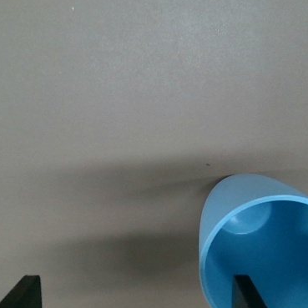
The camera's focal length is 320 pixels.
How far must the arm move sideways so the gripper is aligned with the cup seen at (255, 214)? Give it in millimetres.
right: 86 millimetres
How far must you still advance to be level with the cup seen at (255, 214)? Give it in millimetres.
87 millimetres
